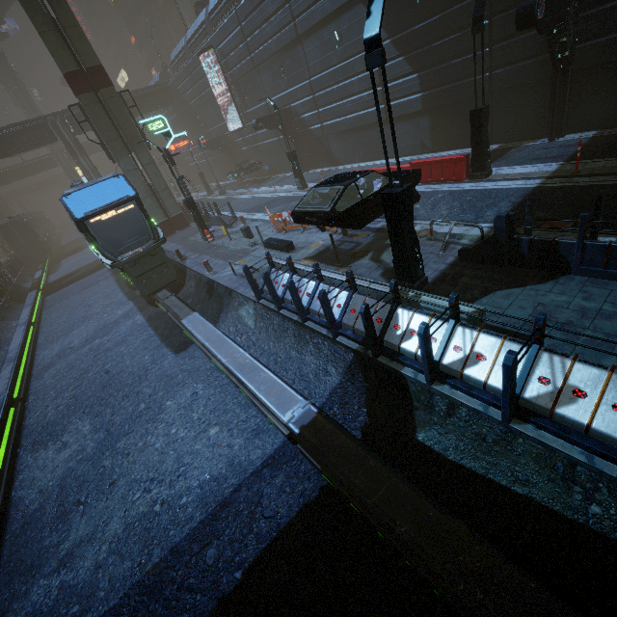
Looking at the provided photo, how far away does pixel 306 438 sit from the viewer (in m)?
5.64

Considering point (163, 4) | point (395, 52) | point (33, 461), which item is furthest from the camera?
point (163, 4)

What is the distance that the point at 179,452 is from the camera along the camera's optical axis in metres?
7.27

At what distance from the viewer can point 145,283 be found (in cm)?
1420

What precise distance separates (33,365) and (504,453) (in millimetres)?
18384

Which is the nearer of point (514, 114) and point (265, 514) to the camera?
point (265, 514)

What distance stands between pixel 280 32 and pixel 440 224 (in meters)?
20.8

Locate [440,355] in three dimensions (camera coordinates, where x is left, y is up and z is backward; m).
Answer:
(-2.20, -0.78, -5.16)

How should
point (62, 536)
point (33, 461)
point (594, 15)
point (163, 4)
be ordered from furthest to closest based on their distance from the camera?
1. point (163, 4)
2. point (594, 15)
3. point (33, 461)
4. point (62, 536)

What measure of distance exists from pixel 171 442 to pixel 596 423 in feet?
26.7

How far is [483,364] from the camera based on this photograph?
4.72 m

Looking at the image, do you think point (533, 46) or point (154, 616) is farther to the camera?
point (533, 46)

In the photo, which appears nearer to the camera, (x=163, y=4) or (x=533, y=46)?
(x=533, y=46)

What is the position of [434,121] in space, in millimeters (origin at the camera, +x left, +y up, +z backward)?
(-6984, 10355, -17125)

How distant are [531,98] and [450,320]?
575 inches

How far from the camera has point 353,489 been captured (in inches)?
183

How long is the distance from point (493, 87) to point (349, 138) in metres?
9.85

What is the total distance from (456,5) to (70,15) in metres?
20.0

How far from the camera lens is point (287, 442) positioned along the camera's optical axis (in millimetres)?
6562

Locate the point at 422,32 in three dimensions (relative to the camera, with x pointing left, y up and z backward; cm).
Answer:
(-555, 1343, -1500)

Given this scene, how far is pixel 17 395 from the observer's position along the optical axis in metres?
11.8

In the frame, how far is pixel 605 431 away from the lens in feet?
11.8

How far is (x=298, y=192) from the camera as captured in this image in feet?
69.7
